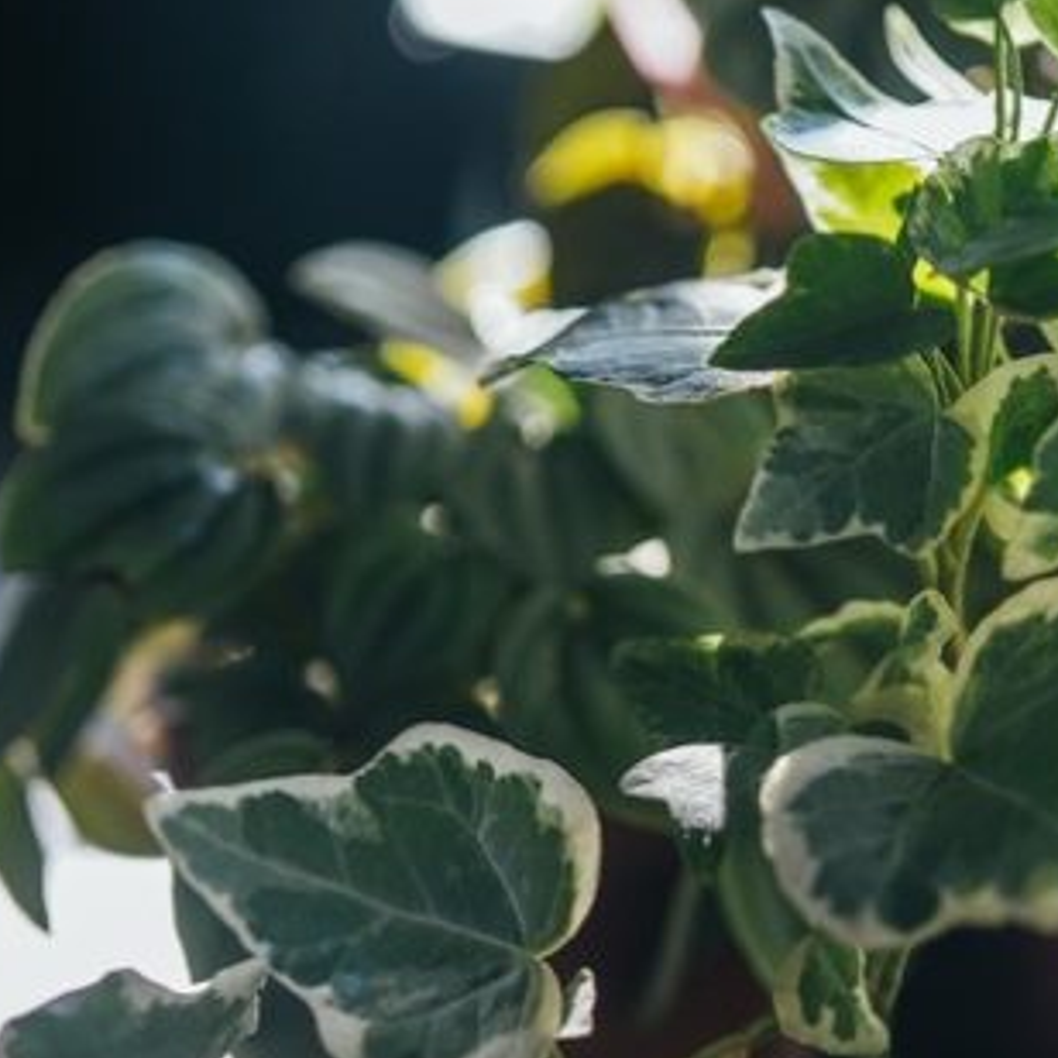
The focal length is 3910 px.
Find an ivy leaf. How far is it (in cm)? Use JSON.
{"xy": [407, 901], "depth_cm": 46.5}
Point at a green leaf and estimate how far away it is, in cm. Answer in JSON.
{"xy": [1008, 798], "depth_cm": 42.2}
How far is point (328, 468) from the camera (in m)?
0.66
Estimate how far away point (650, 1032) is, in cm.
67.2
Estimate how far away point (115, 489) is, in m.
0.64
